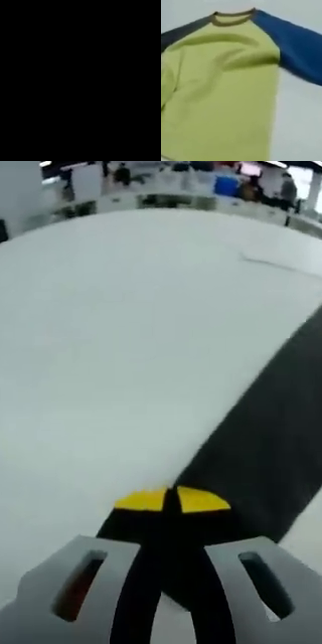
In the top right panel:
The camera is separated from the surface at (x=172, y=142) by 25.0 cm.
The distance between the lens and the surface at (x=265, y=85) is 28.2 cm.
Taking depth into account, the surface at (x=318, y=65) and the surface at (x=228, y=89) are 17.2 cm apart.
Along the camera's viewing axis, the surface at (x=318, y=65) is 27.5 cm out.
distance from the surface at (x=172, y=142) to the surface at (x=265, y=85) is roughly 19.3 cm
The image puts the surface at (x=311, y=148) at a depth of 20.3 cm.
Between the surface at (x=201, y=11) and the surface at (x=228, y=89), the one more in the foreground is the surface at (x=228, y=89).
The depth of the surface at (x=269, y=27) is 36.9 cm.
